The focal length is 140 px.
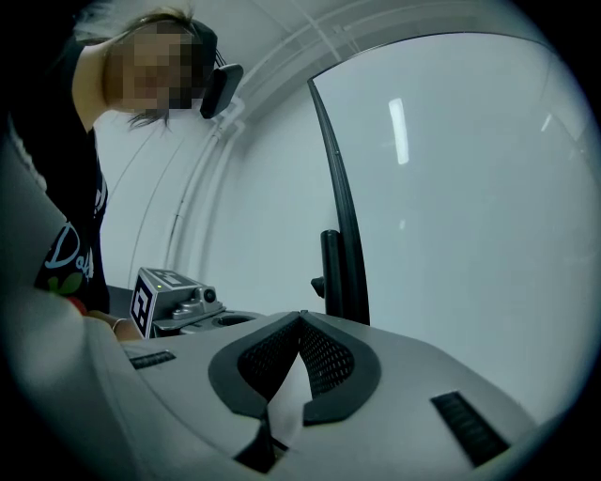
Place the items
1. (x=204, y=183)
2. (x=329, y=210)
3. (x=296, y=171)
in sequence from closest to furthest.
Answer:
(x=329, y=210)
(x=296, y=171)
(x=204, y=183)

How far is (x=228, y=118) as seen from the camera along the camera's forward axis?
0.993m

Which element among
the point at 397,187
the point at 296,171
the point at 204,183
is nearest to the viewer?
the point at 397,187

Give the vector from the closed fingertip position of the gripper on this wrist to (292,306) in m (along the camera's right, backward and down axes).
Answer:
(-0.032, -0.455, 0.225)

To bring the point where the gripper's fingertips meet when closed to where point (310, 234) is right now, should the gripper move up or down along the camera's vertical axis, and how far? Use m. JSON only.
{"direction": "up", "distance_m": 0.077}

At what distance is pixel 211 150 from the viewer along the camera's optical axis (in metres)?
1.011

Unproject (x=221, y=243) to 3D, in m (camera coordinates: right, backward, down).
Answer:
(-0.619, -1.008, 0.028)

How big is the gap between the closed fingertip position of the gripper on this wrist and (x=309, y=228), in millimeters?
506

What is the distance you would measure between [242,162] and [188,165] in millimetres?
554

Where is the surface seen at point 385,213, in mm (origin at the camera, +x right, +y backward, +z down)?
(264, -409, -84)

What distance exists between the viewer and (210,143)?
1002 millimetres

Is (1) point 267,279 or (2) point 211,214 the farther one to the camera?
(2) point 211,214

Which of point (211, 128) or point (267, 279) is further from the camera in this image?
point (211, 128)

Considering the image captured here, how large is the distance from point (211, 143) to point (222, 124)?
0.237 meters

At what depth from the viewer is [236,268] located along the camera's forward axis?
866mm

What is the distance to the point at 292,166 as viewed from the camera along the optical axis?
784 millimetres

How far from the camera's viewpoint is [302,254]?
0.590m

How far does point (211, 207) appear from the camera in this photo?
38.50 inches

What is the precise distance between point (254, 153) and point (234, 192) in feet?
1.376

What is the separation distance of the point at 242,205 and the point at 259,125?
1.171 m

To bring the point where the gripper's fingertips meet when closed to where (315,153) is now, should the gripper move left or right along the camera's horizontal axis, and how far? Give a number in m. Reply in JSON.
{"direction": "right", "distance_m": 0.078}

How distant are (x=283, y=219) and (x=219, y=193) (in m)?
0.749

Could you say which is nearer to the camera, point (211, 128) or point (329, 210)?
point (329, 210)

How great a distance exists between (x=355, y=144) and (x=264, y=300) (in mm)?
844

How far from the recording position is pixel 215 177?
1.027 m

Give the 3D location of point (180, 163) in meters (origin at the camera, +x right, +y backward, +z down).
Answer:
(-0.917, -0.809, -0.578)

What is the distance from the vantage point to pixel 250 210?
93.2 cm
